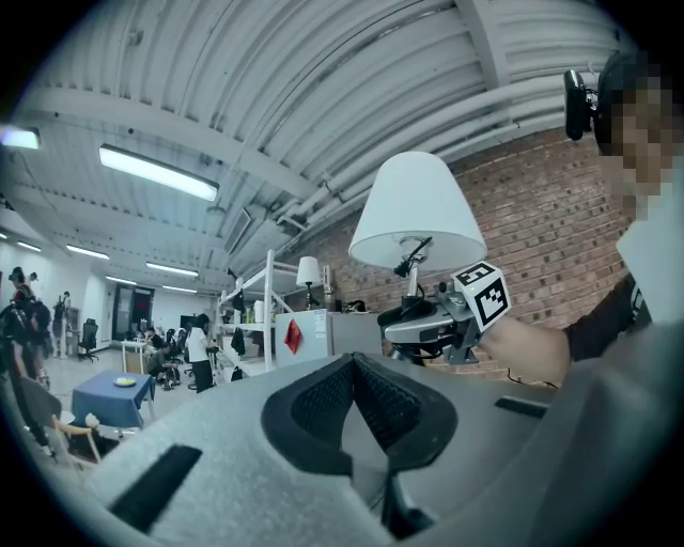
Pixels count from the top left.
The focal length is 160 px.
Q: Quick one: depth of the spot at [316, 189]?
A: roughly 1.64 meters
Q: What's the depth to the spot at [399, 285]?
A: roughly 1.15 meters
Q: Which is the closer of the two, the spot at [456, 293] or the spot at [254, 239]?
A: the spot at [456, 293]
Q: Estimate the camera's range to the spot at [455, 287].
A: roughly 0.23 meters
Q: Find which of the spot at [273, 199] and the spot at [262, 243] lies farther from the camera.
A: the spot at [262, 243]
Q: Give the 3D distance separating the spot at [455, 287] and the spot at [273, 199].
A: roughly 2.11 meters
